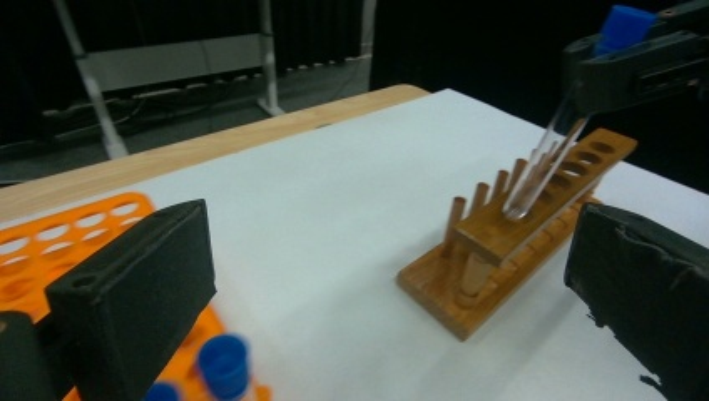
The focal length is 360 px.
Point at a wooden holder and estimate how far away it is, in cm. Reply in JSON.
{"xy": [469, 273], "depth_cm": 24.5}
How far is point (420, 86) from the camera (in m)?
1.345
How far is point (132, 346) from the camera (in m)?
0.060
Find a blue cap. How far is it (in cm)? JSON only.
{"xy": [629, 22], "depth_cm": 15.1}
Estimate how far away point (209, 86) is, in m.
2.132
